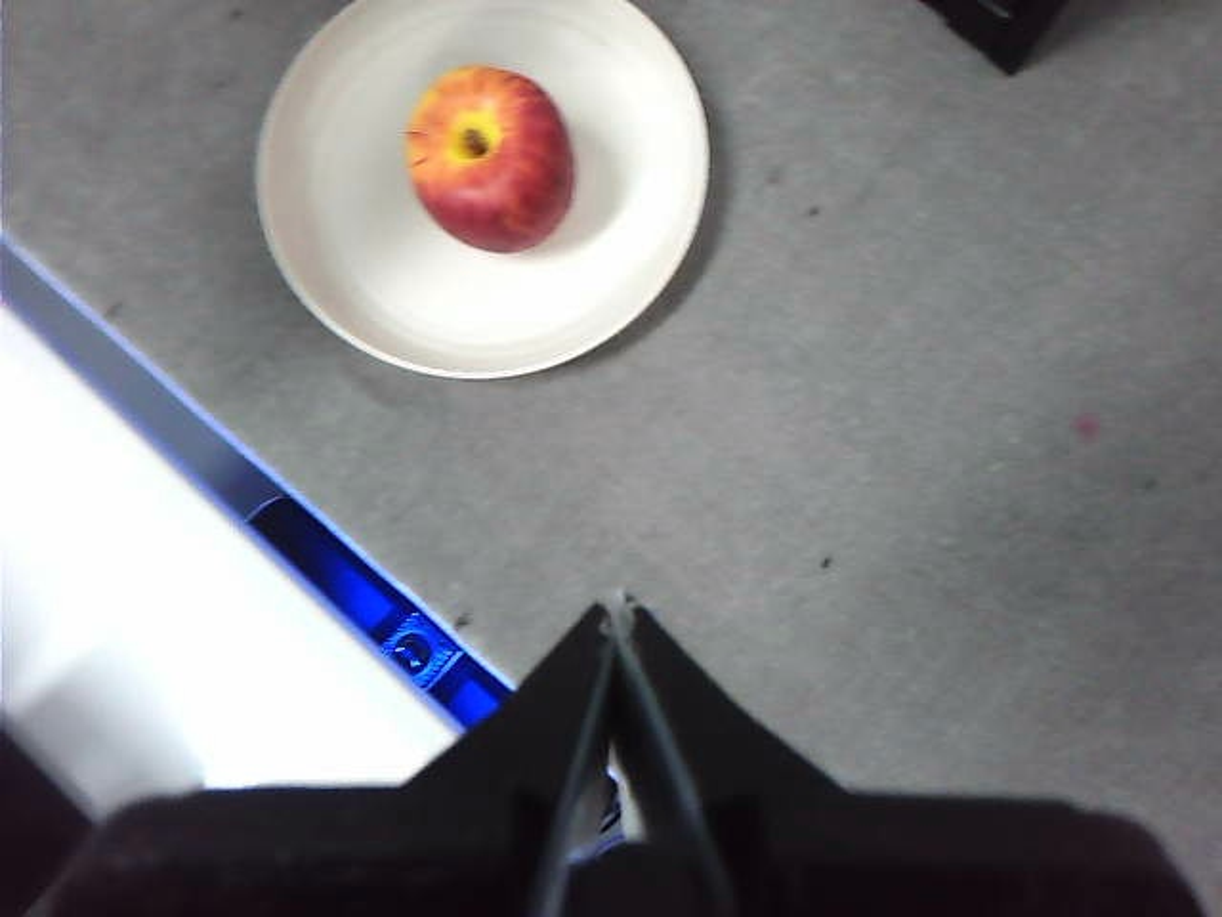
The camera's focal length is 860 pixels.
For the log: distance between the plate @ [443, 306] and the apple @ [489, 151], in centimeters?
~7.8 cm
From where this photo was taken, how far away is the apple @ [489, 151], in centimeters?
~34.8 cm
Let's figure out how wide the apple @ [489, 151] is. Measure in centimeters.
~6.7 cm
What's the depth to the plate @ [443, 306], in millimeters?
~396 mm
